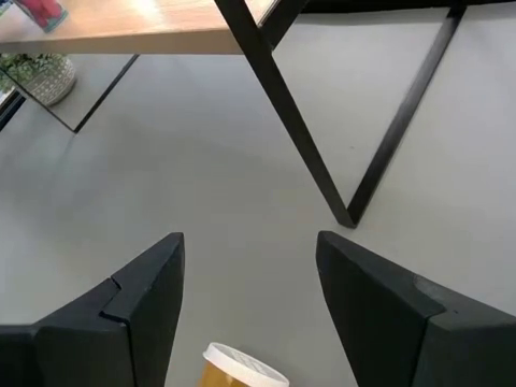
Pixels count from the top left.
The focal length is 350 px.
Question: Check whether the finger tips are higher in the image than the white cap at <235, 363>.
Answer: yes

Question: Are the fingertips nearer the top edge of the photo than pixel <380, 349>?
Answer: yes

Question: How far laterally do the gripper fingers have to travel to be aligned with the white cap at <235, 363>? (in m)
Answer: left by 0.005

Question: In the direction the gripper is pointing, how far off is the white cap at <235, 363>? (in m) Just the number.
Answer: 0.036

